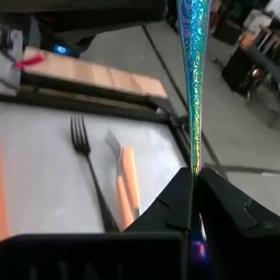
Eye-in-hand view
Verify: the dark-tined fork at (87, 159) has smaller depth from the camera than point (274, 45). Yes
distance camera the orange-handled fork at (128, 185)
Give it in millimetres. Estimated at 366 mm.
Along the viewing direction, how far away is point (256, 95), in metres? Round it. Maybe 3.61 m.
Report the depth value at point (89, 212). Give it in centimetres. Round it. 33 cm from the camera.
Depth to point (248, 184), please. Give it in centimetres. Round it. 200 cm.
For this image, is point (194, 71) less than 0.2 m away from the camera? Yes
